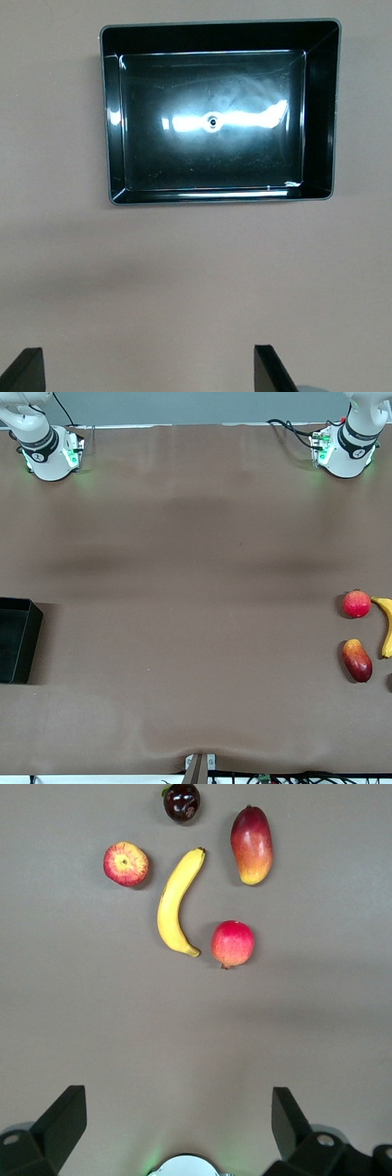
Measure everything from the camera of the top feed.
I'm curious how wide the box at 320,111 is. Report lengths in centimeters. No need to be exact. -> 34
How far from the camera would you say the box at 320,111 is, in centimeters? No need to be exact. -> 54
